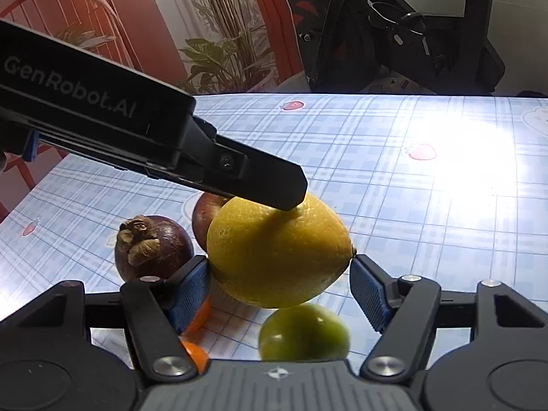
how long is the thing, the yellow lemon near x=271, y=258
Use m. -> Around 0.054 m, longest side.
distance the green apple near x=301, y=332 and the yellow lemon near x=271, y=258
Use m. -> About 0.041 m.
